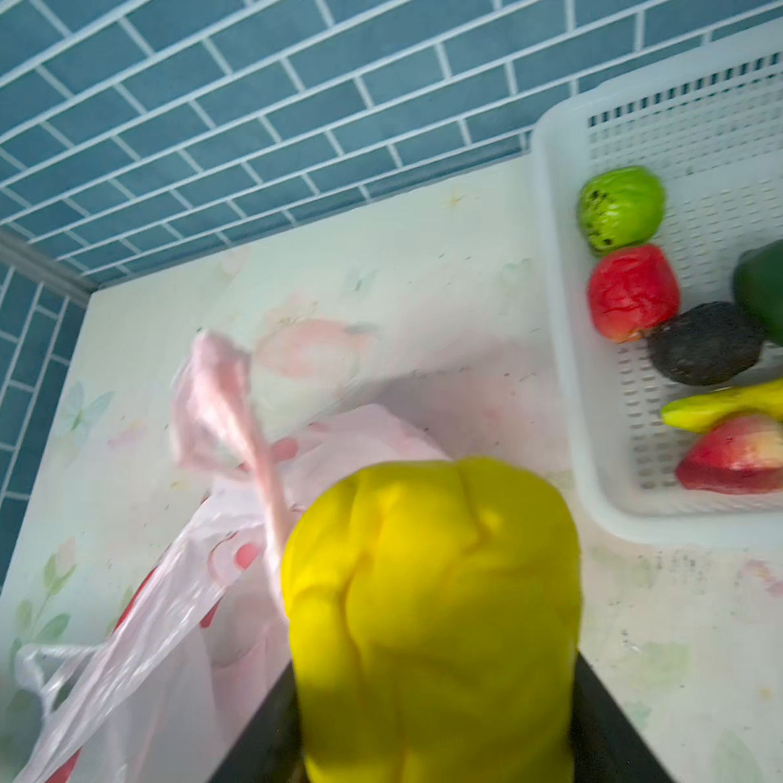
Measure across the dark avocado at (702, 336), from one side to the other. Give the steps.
Physical span ≈ 5.7 cm
Edges: (690, 309), (724, 382)
Span in the image = √((724 − 690)² + (382 − 309)²) = 81 px
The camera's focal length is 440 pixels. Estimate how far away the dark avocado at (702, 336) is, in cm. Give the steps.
Distance = focal length × physical span / span in the image = 440 × 5.7 / 81 = 31.0 cm
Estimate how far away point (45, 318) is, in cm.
73.1
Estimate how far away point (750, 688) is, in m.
0.300
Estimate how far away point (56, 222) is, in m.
0.676
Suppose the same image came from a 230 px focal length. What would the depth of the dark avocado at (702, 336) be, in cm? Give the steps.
Distance = focal length × physical span / span in the image = 230 × 5.7 / 81 = 16.2 cm
